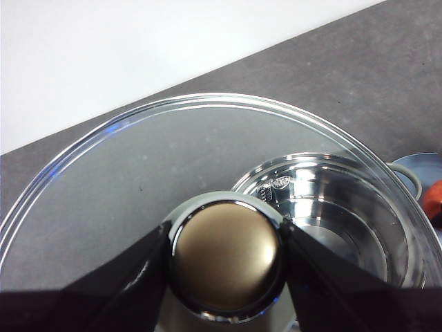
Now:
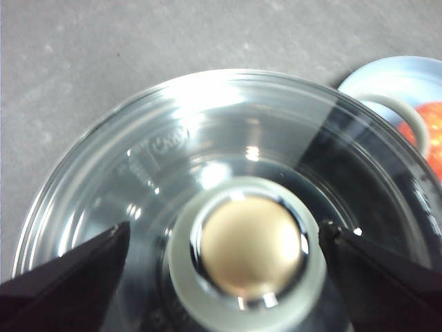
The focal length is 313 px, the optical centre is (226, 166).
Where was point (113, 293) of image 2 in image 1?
on the gripper
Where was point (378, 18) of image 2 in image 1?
[417, 129]
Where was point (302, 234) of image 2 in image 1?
moved
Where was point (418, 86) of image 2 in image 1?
out of view
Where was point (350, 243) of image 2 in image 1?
on the gripper
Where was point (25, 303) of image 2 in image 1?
on the gripper
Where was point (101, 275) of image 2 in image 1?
on the gripper
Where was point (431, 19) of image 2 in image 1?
out of view
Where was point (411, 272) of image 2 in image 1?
on the gripper
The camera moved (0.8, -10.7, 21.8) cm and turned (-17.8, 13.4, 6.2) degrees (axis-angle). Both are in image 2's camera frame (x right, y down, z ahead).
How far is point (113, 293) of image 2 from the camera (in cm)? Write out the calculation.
Same point in image 1: it moves with the camera, so can't triangulate
Estimated depth ~ 11.5 cm
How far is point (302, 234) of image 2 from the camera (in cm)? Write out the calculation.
Same point in image 1: it moved, so can't triangulate
Estimated depth ~ 12.3 cm
